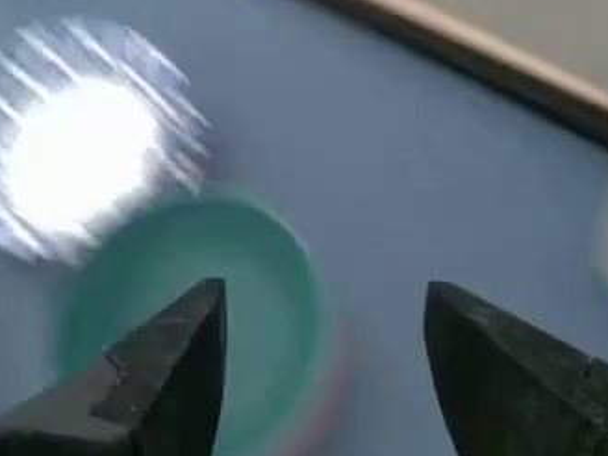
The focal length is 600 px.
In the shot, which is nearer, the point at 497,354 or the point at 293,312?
the point at 497,354

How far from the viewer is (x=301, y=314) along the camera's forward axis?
36.4 centimetres

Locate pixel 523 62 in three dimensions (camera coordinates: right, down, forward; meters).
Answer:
(0.172, -0.131, 0.475)

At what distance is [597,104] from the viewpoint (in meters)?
0.451

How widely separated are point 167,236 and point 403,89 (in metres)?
0.235

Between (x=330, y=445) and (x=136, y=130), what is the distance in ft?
0.886

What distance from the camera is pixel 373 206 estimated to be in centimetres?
45.0

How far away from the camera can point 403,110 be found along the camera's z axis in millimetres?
481

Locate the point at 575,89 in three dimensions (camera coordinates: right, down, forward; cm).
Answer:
(20.4, -10.5, 45.8)

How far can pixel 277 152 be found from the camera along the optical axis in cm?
47.7

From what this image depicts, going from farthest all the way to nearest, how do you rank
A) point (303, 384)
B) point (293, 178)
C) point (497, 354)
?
point (293, 178), point (303, 384), point (497, 354)

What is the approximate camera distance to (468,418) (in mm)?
90

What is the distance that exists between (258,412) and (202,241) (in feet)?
0.360

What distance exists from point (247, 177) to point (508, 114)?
20.9cm

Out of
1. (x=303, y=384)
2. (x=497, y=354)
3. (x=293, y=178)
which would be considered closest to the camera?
(x=497, y=354)

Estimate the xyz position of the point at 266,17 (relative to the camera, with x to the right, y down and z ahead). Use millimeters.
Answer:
(-35, -192, 536)

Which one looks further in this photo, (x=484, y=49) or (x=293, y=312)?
(x=484, y=49)

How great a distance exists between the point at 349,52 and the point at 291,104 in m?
0.070

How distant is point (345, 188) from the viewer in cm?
45.8

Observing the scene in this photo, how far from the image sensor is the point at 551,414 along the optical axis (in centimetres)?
6.9

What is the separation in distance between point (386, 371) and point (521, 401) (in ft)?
1.100

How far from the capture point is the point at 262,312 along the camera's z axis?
0.381 meters
